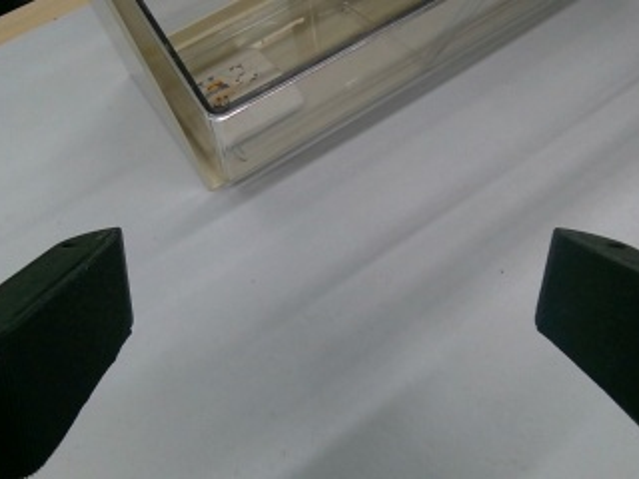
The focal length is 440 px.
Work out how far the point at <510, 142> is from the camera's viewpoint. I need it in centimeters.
The camera is 21.0 centimeters from the point at <510, 142>.
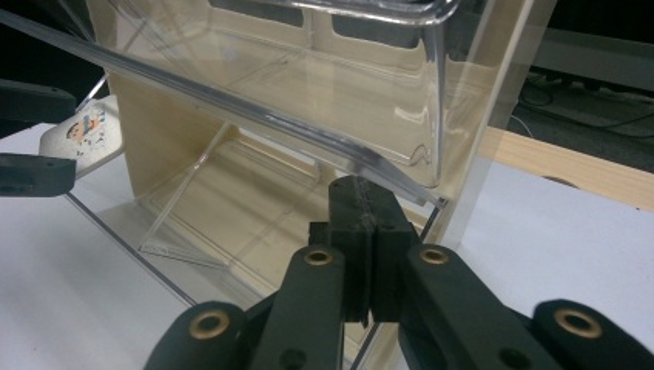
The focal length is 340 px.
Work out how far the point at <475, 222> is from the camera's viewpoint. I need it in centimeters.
The camera is 28.5 centimeters from the point at <475, 222>.
